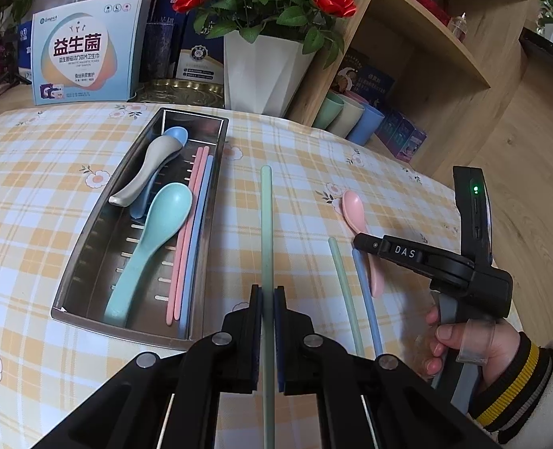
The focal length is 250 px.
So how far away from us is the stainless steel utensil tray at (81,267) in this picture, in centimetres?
12.5 centimetres.
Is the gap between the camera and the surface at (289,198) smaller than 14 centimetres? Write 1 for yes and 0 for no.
0
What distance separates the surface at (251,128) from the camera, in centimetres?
38.0 centimetres.
